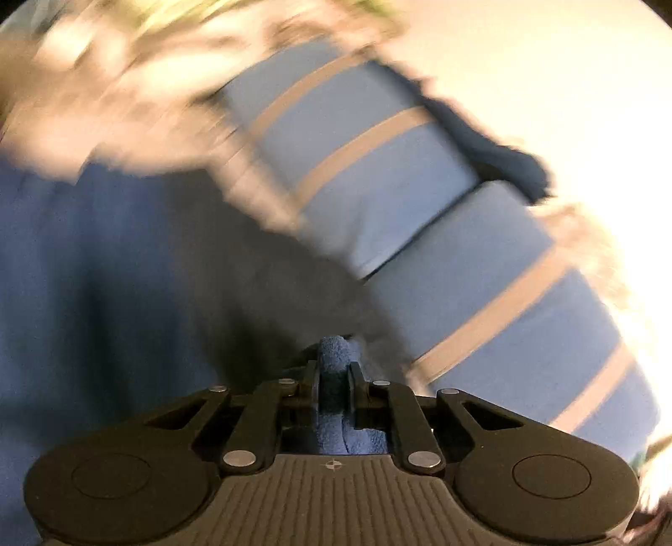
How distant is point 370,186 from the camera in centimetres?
56.8

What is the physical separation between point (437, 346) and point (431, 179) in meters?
0.31

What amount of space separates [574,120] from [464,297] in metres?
0.66

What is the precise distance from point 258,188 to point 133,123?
272 millimetres

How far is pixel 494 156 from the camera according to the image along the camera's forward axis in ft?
1.68

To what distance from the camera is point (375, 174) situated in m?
0.56

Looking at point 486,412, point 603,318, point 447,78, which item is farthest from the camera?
point 447,78

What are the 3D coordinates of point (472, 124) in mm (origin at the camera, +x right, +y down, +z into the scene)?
(279, -345, 537)

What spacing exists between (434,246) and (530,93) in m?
0.64

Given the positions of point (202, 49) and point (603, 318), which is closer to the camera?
point (603, 318)

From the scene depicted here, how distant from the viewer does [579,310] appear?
1.329 ft

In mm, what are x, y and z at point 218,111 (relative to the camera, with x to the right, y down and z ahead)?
(-297, -450, 646)

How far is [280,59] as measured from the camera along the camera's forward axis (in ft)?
1.96

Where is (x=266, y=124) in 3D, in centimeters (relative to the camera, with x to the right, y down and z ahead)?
(-16.2, -38.5, 63.4)

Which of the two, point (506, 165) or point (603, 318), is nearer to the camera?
point (603, 318)

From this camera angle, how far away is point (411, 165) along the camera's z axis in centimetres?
55.0

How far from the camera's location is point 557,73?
574 mm

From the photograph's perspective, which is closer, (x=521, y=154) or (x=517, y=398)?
(x=517, y=398)

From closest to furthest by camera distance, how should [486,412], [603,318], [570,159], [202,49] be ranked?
[486,412] < [603,318] < [202,49] < [570,159]

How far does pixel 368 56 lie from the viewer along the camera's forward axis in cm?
61.0

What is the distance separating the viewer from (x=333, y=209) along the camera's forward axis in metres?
0.60

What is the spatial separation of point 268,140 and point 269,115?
6.4 centimetres

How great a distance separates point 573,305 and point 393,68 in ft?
2.08
